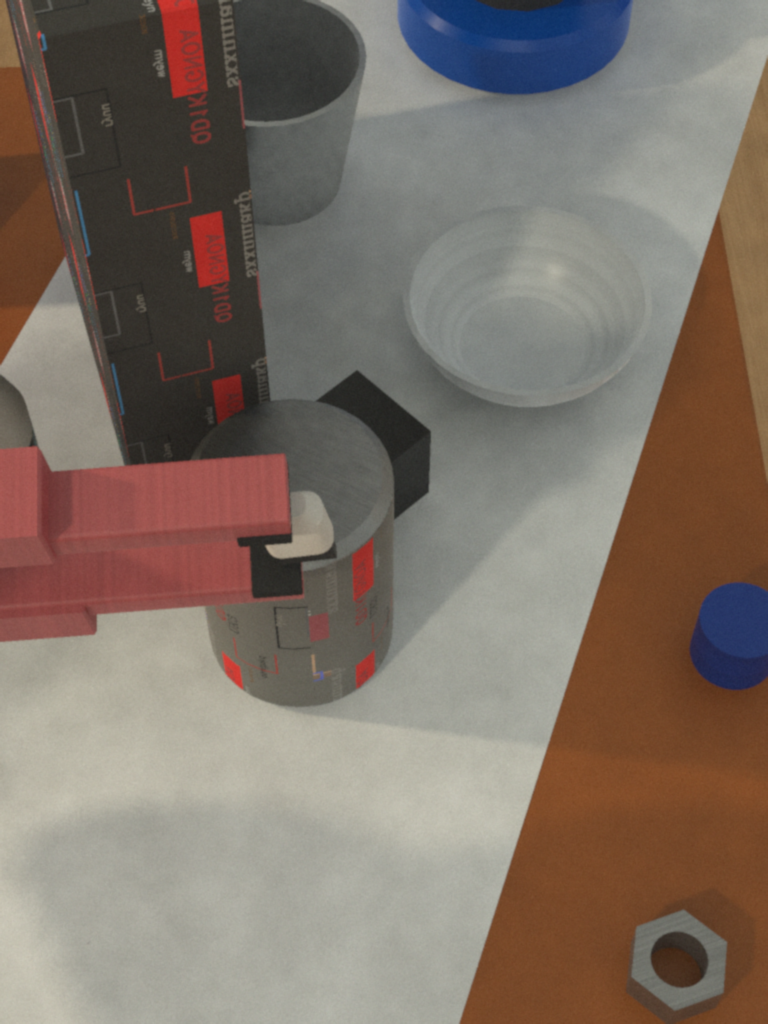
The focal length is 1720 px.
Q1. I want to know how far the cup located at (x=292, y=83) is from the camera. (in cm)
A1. Around 82.7 cm

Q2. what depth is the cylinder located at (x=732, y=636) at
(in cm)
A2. Around 66.5 cm

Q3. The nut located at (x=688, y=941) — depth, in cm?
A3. Around 61.4 cm

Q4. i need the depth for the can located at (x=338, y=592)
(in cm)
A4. Around 60.8 cm

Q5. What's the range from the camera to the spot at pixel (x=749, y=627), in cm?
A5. Around 66.7 cm

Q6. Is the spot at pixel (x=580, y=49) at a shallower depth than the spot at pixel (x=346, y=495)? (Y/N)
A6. N

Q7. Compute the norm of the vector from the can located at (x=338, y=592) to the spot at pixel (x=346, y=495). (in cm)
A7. Around 3.5 cm

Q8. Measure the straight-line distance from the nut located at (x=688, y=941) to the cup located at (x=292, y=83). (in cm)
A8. Around 44.6 cm

